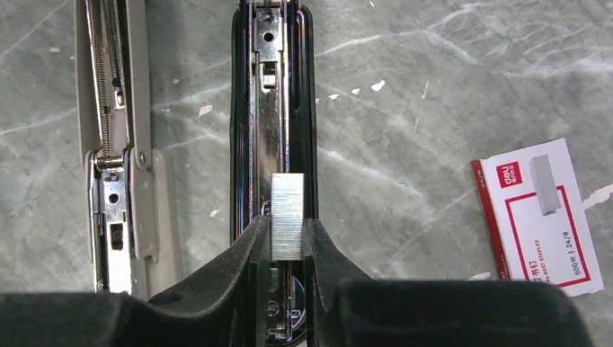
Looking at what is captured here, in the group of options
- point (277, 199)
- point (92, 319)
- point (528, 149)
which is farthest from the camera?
point (528, 149)

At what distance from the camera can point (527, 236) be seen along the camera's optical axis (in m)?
0.170

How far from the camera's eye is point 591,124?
0.182 metres

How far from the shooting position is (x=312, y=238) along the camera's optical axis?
0.115 m

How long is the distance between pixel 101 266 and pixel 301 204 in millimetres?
86

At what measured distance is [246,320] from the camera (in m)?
0.081

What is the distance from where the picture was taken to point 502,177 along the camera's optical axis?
0.171m

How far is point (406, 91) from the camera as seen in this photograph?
184mm

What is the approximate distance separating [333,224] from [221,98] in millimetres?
80

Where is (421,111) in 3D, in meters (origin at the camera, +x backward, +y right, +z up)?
(-0.184, 0.054, 0.029)

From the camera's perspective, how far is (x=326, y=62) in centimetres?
18.5

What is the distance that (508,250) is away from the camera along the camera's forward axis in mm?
170

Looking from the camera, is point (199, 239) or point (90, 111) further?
point (199, 239)

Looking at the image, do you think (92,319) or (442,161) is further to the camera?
(442,161)

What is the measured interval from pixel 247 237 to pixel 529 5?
172mm

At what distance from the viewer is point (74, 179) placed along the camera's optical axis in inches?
7.29

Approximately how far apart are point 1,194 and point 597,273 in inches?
10.87

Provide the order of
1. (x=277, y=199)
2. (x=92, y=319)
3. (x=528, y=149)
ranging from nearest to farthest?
(x=92, y=319) < (x=277, y=199) < (x=528, y=149)

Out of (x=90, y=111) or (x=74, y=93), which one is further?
(x=74, y=93)

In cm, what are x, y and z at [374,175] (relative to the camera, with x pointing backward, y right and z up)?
(-18.3, 3.2, -0.1)

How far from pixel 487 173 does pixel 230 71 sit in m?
0.126

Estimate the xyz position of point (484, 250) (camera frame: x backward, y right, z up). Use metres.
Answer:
(-0.181, 0.083, -0.036)

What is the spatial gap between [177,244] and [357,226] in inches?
3.32
